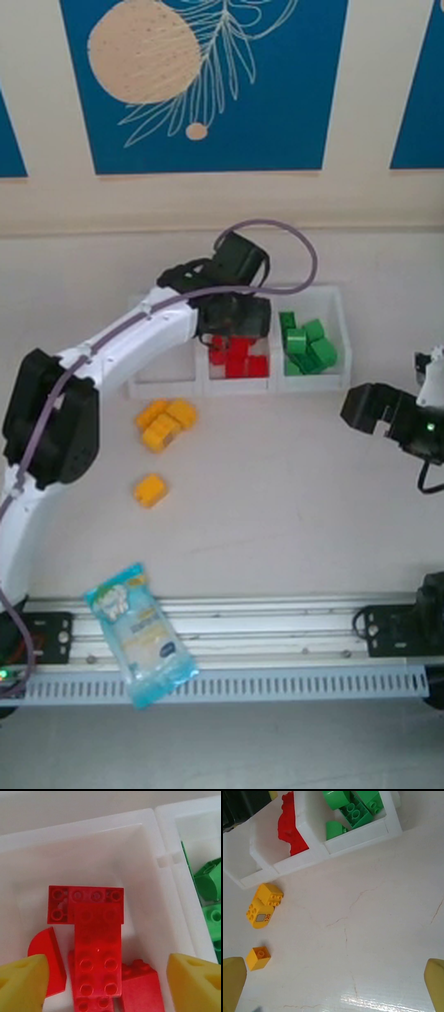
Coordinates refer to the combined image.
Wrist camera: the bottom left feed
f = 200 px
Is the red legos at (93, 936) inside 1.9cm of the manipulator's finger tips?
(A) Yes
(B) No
(B)
